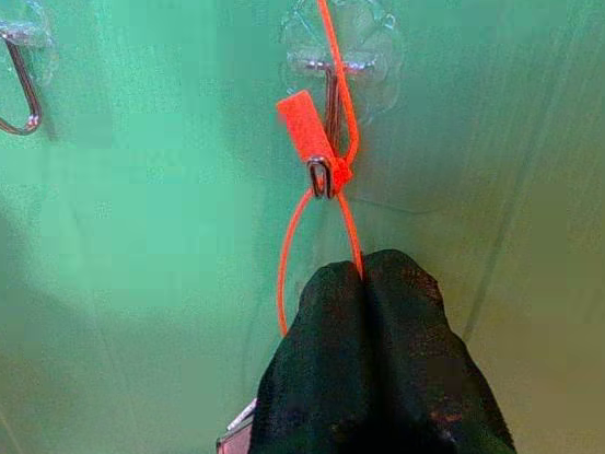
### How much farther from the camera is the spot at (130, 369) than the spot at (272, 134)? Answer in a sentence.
Seen from the camera, the spot at (130, 369) lies further off than the spot at (272, 134) by about 2.9 inches.

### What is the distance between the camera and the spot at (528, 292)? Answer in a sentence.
Judging by eye, the spot at (528, 292) is 3.5 inches from the camera.

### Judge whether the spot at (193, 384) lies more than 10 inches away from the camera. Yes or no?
No.

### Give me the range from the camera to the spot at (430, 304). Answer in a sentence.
The spot at (430, 304) has a depth from the camera of 3.1 inches.

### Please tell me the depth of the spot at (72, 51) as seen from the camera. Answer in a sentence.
The estimated depth of the spot at (72, 51) from the camera is 4.2 inches.

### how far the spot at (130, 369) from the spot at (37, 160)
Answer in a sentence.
A string stretched from the spot at (130, 369) to the spot at (37, 160) would measure 3.2 inches.

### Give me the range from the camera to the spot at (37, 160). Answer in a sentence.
The spot at (37, 160) appears at a camera distance of 5.2 inches.

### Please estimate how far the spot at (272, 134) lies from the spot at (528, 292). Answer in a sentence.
A straight line from the spot at (272, 134) to the spot at (528, 292) would be 2.5 inches long.

